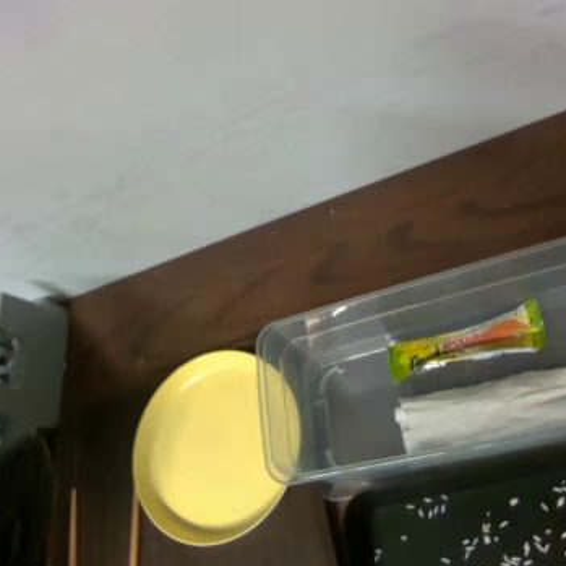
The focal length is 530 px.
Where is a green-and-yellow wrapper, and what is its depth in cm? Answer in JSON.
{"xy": [510, 333], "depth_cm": 44.5}
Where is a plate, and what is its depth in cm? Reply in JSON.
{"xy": [210, 493], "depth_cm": 51.4}
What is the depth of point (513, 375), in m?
0.444
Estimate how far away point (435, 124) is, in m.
0.537
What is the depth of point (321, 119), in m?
0.512
